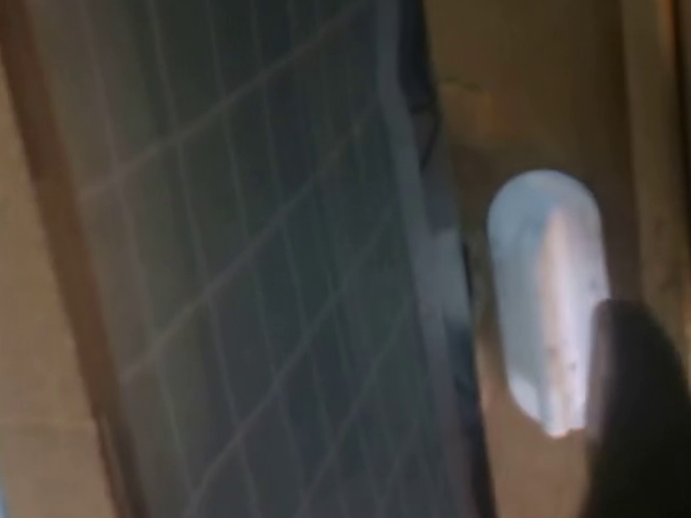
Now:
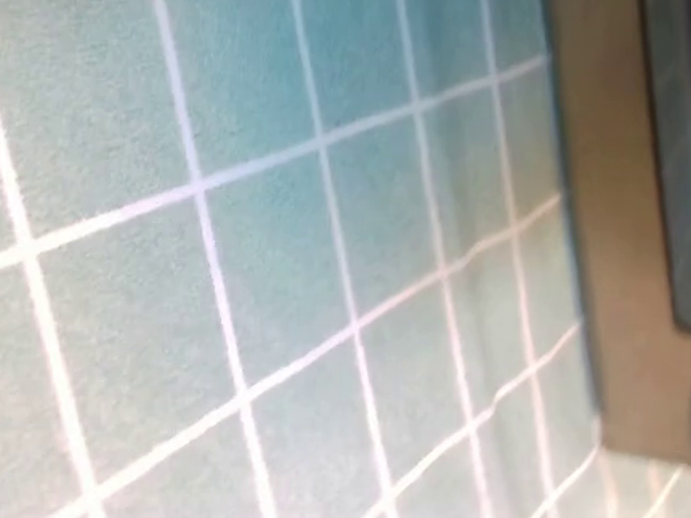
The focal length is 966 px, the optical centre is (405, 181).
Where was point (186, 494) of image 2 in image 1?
out of view
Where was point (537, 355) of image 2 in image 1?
out of view
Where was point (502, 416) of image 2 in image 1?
out of view
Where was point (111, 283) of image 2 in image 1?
out of view
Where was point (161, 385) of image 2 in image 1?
out of view
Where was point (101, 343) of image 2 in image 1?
out of view
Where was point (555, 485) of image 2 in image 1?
out of view
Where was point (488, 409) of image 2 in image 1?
out of view
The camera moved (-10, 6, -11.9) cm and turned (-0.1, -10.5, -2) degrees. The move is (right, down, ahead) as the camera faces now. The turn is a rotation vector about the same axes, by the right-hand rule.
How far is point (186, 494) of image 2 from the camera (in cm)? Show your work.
Match in image 1: out of view, so can't triangulate
Depth ≈ 19.8 cm
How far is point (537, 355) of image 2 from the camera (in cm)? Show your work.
Match in image 1: out of view, so can't triangulate
Depth ≈ 31.9 cm
